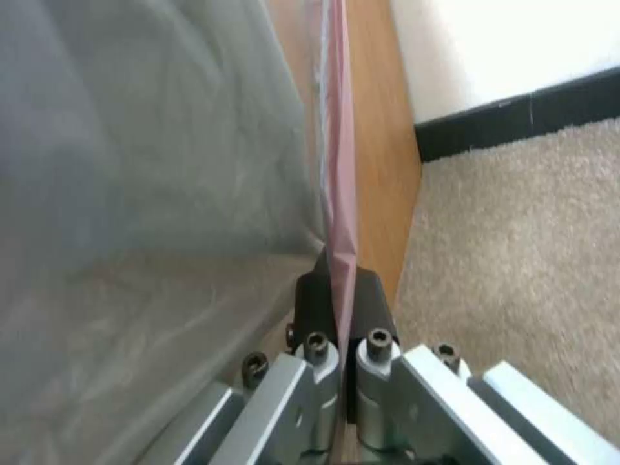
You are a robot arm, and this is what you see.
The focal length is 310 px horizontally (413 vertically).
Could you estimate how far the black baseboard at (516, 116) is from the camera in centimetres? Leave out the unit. 44.0
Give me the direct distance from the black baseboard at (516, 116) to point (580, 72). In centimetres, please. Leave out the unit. 7.7
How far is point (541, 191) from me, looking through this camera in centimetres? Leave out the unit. 37.8
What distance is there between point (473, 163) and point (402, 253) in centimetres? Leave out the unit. 16.6
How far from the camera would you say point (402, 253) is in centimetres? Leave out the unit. 40.9
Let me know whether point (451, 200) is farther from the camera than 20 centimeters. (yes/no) yes
